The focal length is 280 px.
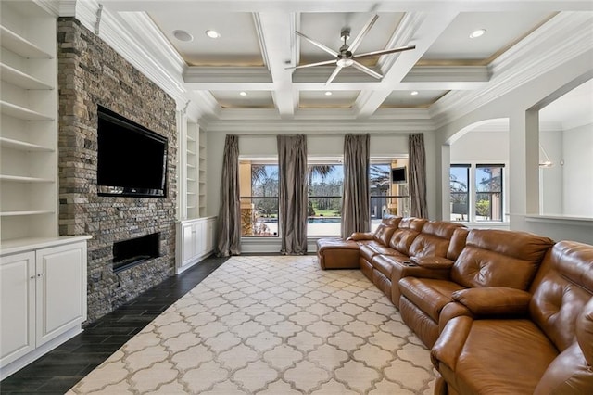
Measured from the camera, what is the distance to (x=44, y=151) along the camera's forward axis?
2.68 meters

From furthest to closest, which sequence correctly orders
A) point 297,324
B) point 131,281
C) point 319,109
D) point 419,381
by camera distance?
point 319,109 → point 131,281 → point 297,324 → point 419,381

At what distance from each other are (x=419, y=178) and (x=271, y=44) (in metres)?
4.95

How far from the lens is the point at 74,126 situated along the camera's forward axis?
2730mm

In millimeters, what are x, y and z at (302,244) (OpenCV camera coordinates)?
(146, 1131, 6812)

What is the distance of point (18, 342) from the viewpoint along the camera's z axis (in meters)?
2.09

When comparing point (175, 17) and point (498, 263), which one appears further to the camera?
point (175, 17)

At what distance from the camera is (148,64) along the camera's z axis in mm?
3869

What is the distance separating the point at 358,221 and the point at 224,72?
435 cm

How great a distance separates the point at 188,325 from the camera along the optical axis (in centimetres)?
289

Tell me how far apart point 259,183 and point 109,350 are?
5238 millimetres

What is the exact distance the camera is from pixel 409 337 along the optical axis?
8.61ft

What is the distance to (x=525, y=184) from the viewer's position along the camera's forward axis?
423 cm

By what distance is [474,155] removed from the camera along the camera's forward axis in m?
7.36

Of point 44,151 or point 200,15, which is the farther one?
point 200,15

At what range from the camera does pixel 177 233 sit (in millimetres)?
4926

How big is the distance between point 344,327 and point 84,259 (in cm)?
263

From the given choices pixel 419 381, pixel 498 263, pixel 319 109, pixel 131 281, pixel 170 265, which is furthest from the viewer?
pixel 319 109

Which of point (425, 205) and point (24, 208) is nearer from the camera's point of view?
point (24, 208)

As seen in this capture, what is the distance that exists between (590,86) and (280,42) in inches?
222

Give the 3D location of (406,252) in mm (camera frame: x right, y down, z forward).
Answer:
(1680, 843, 4312)

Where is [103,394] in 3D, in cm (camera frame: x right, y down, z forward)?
(-127, 130, 186)

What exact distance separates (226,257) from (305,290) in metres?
3.02
